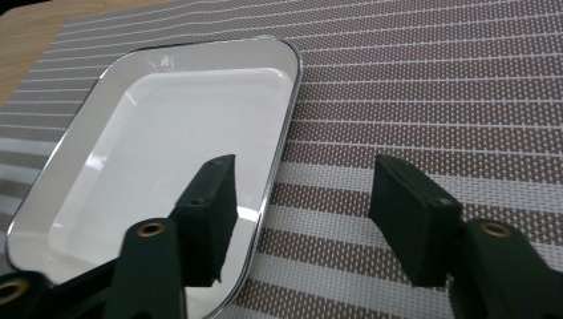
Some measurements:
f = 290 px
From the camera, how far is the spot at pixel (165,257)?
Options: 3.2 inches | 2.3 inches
2.3 inches
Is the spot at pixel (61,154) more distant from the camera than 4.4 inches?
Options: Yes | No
Yes
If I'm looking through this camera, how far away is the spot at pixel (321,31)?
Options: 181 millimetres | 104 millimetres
181 millimetres
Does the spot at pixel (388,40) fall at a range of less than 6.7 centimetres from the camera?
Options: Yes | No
No
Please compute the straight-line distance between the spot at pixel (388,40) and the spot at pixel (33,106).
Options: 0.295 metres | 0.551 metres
0.295 metres
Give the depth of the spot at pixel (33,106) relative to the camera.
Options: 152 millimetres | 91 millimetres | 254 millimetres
254 millimetres
